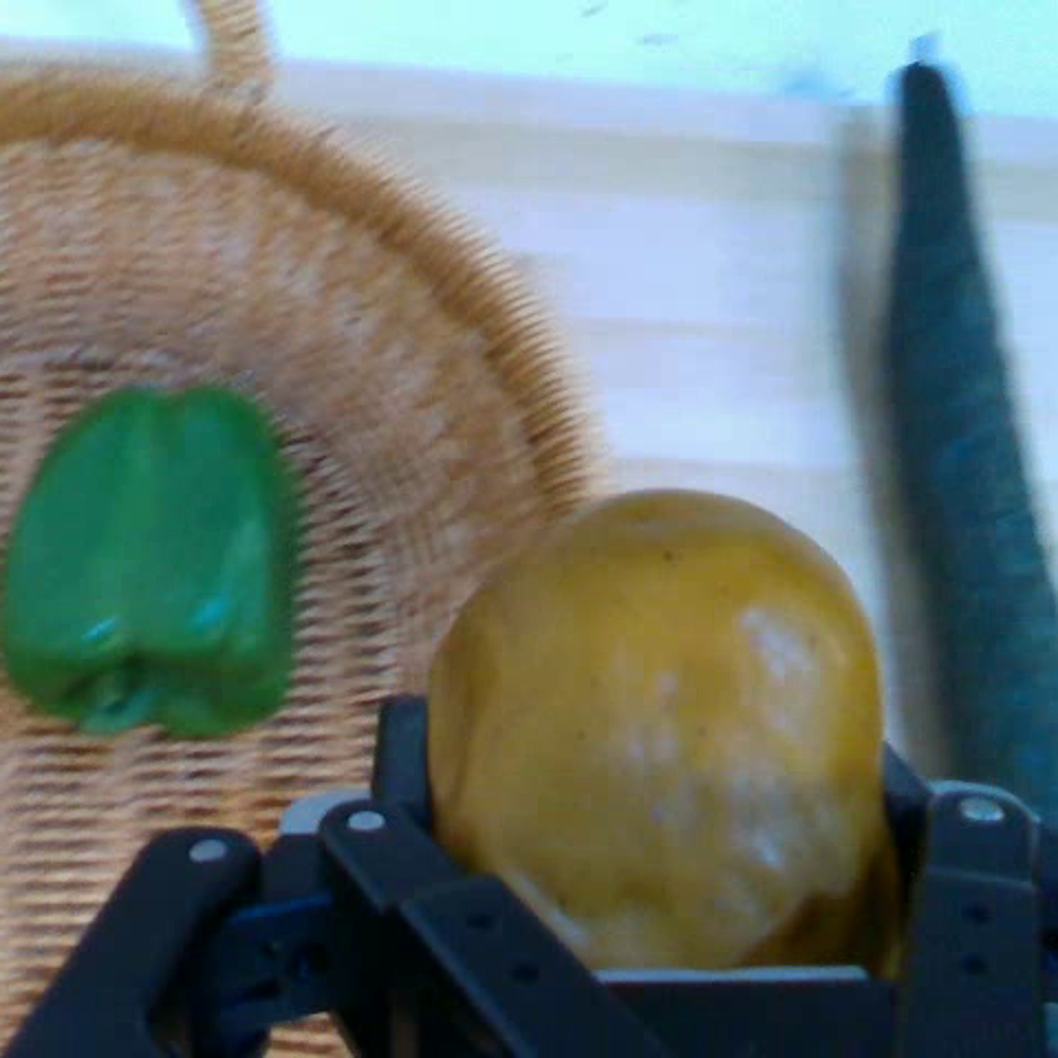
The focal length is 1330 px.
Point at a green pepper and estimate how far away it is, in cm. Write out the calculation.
Location: (153, 563)
Edge pixels: (146, 723), (155, 390)
Size in pixels = √((155 - 146)² + (723 - 390)²) = 333 px
Physical size ≈ 8.2 cm
Depth = focal length · physical size / size in pixels = 1330 · 8.2 / 333 = 32.8 cm
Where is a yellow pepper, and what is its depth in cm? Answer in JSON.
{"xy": [660, 717], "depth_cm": 13.8}
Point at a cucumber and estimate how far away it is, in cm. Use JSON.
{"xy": [970, 419], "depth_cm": 38.4}
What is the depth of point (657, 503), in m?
0.158
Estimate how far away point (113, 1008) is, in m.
0.105
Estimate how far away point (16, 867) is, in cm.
34.3
